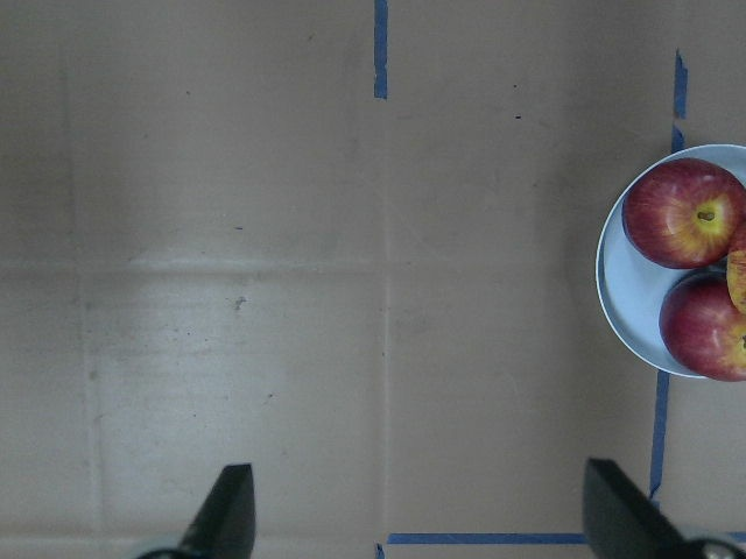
Hand cam up/down from the gripper axis for the apple at (684, 209): Up.
camera depth of the apple at (684, 209): 36.6 centimetres.
the apple at (684, 209) left-right offset from the fingertips: 19.8 centimetres to the right.
